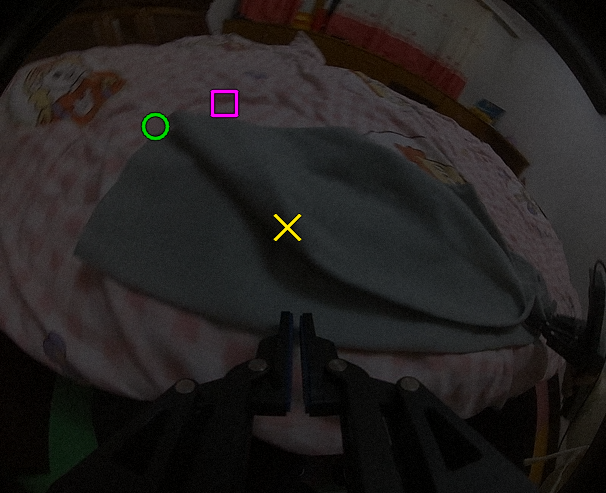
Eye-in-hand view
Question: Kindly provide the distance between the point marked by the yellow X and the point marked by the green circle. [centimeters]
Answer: 20.5 cm

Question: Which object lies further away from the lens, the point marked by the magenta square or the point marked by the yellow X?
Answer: The point marked by the magenta square

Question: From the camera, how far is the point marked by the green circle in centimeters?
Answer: 19.4 cm

